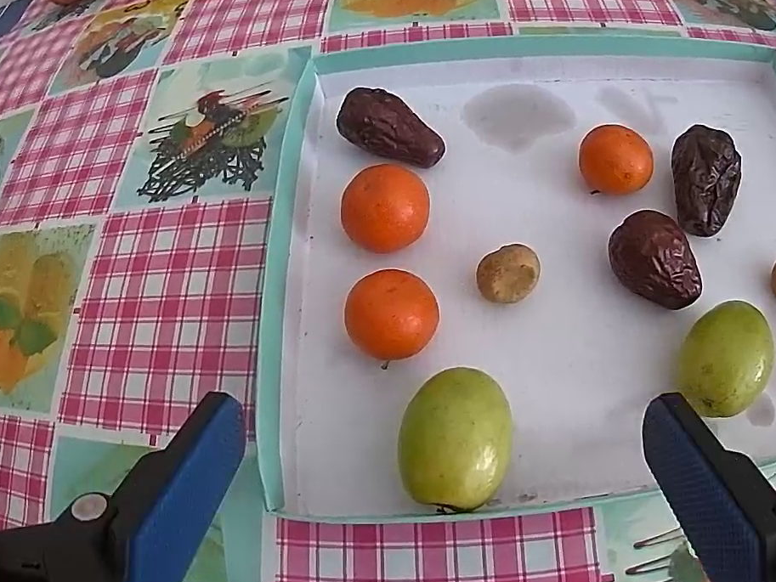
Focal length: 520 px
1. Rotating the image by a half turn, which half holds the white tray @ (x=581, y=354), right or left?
Left
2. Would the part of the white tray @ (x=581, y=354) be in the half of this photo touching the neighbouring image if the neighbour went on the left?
No
